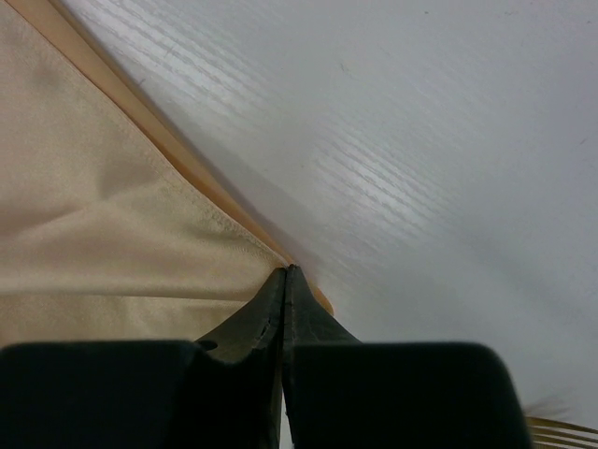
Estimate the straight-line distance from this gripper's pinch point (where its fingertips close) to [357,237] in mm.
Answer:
46

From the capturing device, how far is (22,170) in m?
0.160

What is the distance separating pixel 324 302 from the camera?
18.7cm

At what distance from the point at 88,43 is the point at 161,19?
3.2cm

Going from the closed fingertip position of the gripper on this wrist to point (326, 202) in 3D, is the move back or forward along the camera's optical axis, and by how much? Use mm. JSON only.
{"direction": "forward", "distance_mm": 25}

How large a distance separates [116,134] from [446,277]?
0.550 ft

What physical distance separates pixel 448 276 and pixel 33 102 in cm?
20.5

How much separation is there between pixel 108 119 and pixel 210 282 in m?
0.083

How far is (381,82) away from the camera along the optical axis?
0.162 meters

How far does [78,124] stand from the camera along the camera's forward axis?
0.156 meters

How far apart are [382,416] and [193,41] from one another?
16.5 cm

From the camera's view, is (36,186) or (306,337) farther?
(36,186)

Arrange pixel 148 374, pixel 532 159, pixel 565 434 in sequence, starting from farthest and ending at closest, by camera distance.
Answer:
pixel 565 434, pixel 532 159, pixel 148 374

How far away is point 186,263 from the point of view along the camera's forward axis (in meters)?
0.169

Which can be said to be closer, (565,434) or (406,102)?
(406,102)

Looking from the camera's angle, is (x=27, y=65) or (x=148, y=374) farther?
(x=27, y=65)

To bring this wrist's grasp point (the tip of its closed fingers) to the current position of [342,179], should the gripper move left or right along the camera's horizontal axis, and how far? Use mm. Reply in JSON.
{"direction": "right", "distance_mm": 24}

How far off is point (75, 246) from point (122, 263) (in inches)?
0.88

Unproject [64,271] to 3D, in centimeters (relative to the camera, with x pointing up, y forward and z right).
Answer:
(-2.1, 17.0, -11.0)

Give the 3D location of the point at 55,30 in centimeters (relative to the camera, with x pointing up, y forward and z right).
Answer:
(8.0, 14.9, -10.0)

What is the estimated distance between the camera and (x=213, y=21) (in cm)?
15.4

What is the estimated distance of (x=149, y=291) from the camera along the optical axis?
0.173 m

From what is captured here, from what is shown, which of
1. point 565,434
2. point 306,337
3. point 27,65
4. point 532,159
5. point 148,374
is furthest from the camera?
point 565,434

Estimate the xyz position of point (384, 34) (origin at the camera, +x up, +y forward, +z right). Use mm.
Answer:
(83, 157, 36)

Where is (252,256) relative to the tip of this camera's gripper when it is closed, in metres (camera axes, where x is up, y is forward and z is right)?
(0.006, 0.022, -0.017)

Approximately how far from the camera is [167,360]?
0.033 metres

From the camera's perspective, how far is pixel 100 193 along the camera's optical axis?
6.35 inches
